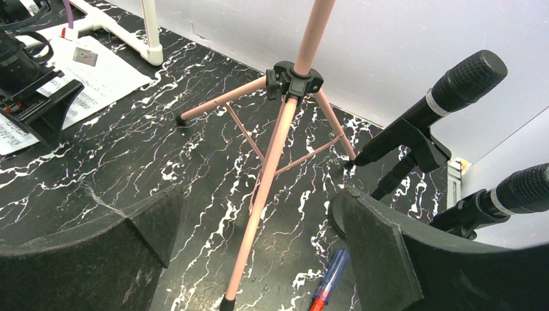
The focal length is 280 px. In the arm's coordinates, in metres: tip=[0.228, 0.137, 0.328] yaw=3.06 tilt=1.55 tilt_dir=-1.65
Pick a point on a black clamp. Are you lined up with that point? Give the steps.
Black clamp: at (294, 84)
Where the gripper would land if lowered vertically: (224, 309)
Offset right in the image ≈ 0.044 m
Offset up in the image ≈ 0.185 m
Image right, in the arm's axes = (cos(yaw), sin(yaw)) = (cos(3.06), sin(3.06)) = (-0.997, 0.082)
Image up, in the arm's axes = (-sin(yaw), cos(yaw)) = (-0.082, -0.997)
Move = offset right * image right + offset up * image up = 0.044 * (-0.997, 0.082) + 0.185 * (-0.082, -0.997) = (-0.059, -0.181) m
Target = tip + move = (0.228, 0.137) + (-0.059, -0.181) = (0.169, -0.044) m
Distance to move = sqrt((-0.059)^2 + (-0.181)^2) = 0.190 m
Lined up (within 0.02 m)? 0.190 >= 0.02, so no
